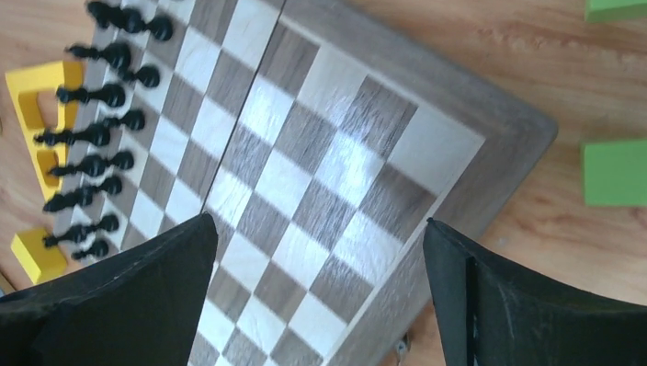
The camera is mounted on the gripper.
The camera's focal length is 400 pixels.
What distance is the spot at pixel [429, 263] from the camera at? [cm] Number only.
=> 13.7
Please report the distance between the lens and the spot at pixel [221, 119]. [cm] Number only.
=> 23.5
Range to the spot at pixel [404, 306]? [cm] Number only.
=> 20.0
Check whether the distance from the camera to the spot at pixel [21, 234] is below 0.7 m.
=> yep
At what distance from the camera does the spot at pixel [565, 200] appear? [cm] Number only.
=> 17.7
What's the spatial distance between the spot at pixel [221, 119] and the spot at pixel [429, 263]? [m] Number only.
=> 0.153
